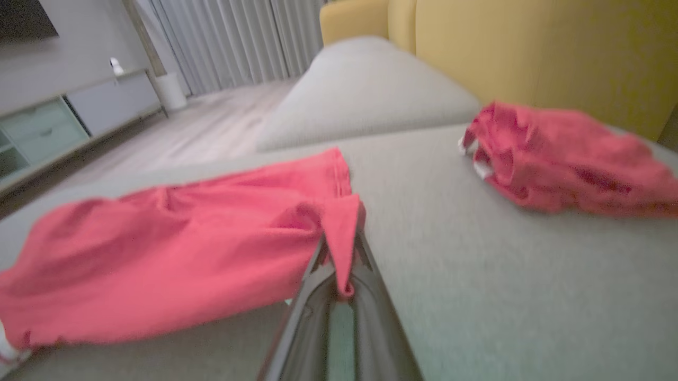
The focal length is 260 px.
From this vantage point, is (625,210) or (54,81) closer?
(625,210)

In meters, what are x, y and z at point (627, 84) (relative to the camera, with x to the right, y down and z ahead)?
(0.498, -0.219, 0.418)

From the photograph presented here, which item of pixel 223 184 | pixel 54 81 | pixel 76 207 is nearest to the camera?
pixel 76 207

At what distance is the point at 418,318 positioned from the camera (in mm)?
160

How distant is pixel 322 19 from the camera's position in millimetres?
2379

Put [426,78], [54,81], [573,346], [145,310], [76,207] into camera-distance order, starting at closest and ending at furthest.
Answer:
[573,346] → [145,310] → [76,207] → [426,78] → [54,81]

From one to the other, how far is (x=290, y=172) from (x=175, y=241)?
126 millimetres

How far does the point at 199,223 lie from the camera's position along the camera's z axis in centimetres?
22.5

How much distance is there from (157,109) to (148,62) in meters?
0.709

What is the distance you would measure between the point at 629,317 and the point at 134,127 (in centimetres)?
356.4

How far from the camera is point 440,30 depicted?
893 millimetres

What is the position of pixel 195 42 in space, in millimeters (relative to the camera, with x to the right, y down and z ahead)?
(-1826, -2155, 3236)

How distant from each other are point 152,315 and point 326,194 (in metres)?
0.159

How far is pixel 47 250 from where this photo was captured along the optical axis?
0.190 m

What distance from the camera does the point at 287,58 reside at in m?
3.314

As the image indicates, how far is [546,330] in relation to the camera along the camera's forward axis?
0.143 m

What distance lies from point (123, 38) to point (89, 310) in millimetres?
3633

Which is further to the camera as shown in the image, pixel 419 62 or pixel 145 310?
pixel 419 62

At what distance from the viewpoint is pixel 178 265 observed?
18.3 centimetres

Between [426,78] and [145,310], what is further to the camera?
[426,78]

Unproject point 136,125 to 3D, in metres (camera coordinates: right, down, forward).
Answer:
(-2.178, -0.929, 2.740)

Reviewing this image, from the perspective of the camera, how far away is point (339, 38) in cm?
243.0

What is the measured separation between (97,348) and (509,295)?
28.6 cm
